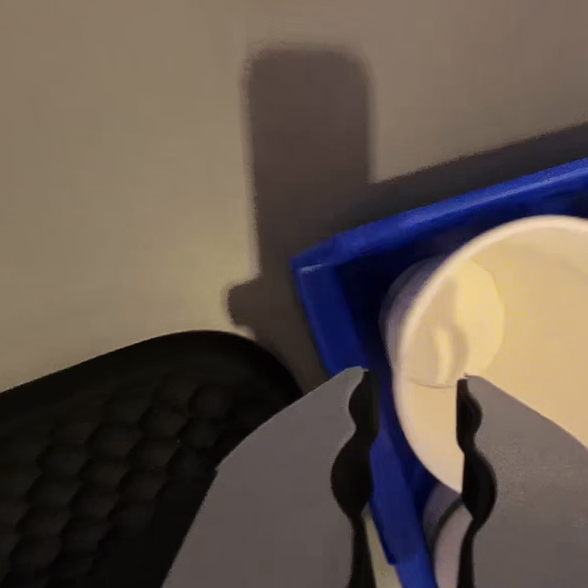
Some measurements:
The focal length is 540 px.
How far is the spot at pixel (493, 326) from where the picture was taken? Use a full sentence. The z-distance from the camera to the spot at pixel (493, 326) is 7.2 inches.
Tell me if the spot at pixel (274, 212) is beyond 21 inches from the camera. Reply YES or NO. NO
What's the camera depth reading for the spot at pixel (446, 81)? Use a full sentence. The depth at the spot at pixel (446, 81) is 9.9 inches.
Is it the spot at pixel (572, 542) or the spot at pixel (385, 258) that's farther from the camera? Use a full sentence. For the spot at pixel (572, 542) versus the spot at pixel (385, 258), the deeper object is the spot at pixel (385, 258).
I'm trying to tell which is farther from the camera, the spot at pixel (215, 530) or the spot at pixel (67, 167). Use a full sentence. Given the spot at pixel (215, 530) and the spot at pixel (67, 167), the farther one from the lens is the spot at pixel (67, 167).
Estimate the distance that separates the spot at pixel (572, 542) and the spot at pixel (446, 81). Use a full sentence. The distance separating the spot at pixel (572, 542) and the spot at pixel (446, 81) is roughly 8.8 inches.
